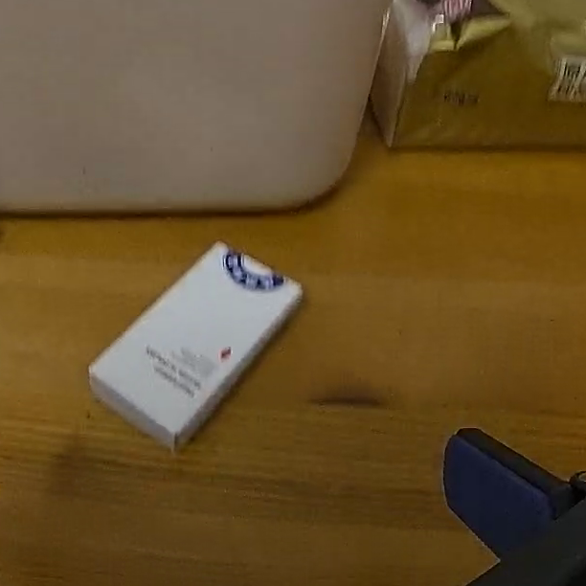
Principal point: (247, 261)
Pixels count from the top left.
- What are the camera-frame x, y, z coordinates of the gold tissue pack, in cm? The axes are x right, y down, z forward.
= (11.6, -7.5, 24.1)
